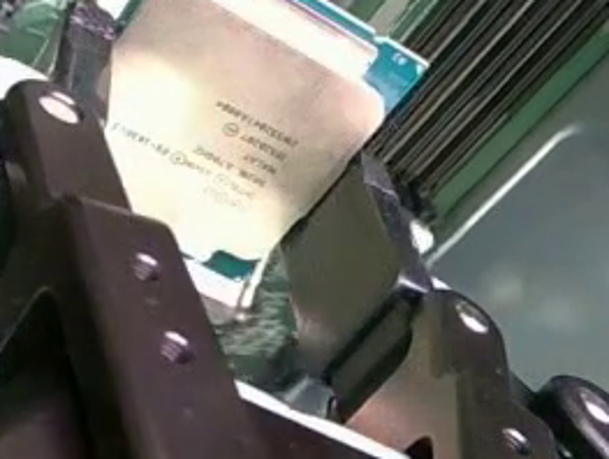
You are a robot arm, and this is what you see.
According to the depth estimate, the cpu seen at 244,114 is 14.4 centimetres from the camera.
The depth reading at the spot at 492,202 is 26.5 centimetres.
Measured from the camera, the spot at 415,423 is 11.0 centimetres away.
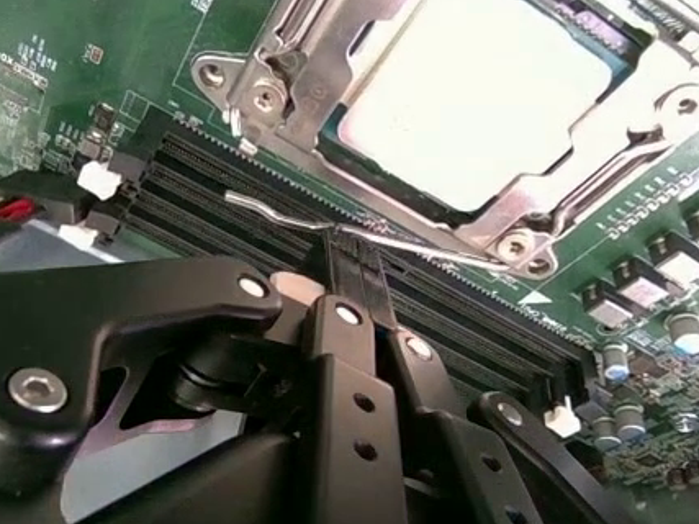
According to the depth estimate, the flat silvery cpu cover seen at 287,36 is 13.1 centimetres from the camera.
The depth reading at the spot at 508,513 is 8.6 centimetres.
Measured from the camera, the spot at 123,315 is 8.8 centimetres away.
